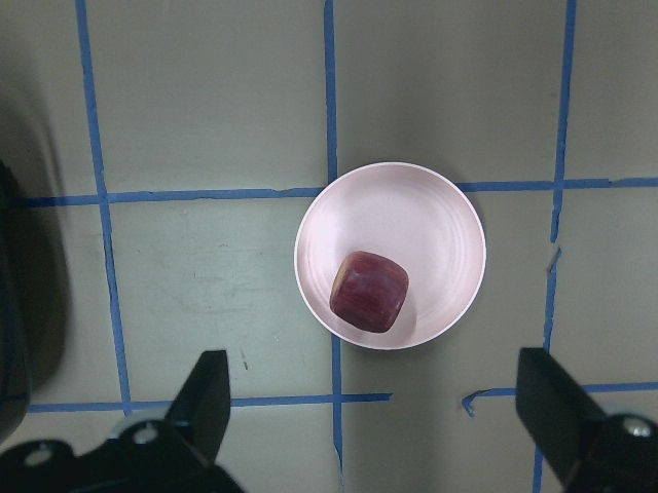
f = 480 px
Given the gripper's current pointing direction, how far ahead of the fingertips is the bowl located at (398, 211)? 0.357 m.
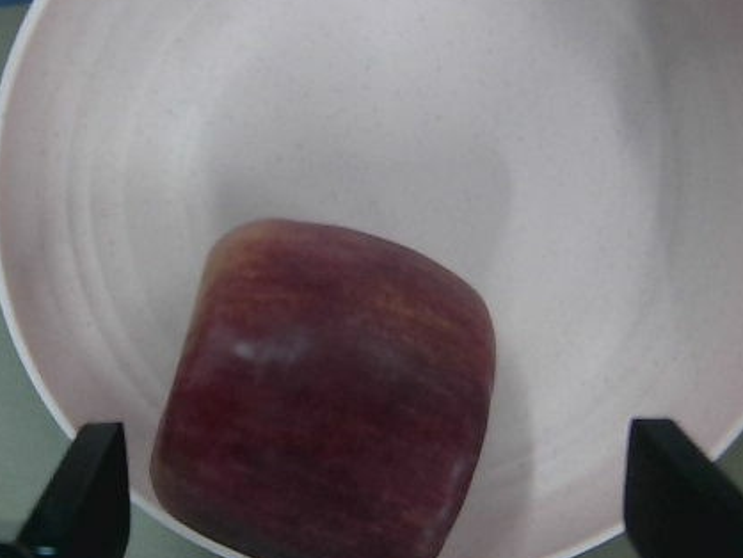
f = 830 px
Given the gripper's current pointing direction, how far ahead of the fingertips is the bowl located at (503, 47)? 0.061 m.
